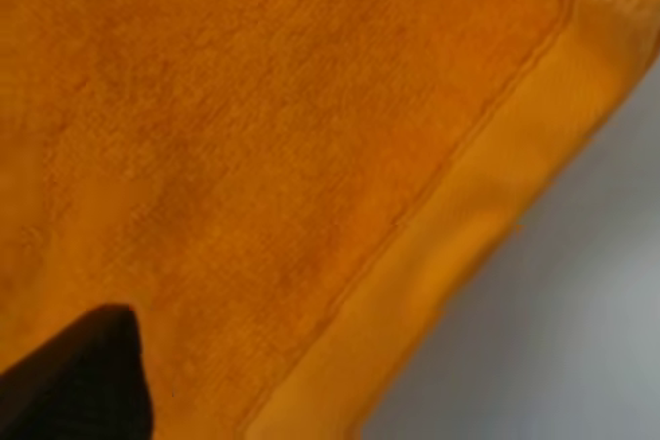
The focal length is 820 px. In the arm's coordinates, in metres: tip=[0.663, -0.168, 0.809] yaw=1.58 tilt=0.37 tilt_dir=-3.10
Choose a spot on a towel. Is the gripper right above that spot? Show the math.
Towel: at (317, 30)
Where the gripper would land: (439, 253)
Error right in the image: about -0.027 m
Error up in the image: about 0.047 m
Image right, in the arm's axes = (cos(yaw), sin(yaw)) = (cos(1.58), sin(1.58)) = (-0.009, 1.000)
Image up, in the arm's axes = (-sin(yaw), cos(yaw)) = (-1.000, -0.009)
Move = error right * image right + error up * image up = -0.027 * (-0.009, 1.000) + 0.047 * (-1.000, -0.009) = (-0.047, -0.027) m
New position = tip + move = (0.663, -0.168) + (-0.047, -0.027) = (0.616, -0.195) m
Length of the move = sqrt((-0.047)^2 + (-0.027)^2) = 0.054 m
Lined up (within 0.02 m)? 0.054 >= 0.02, so no
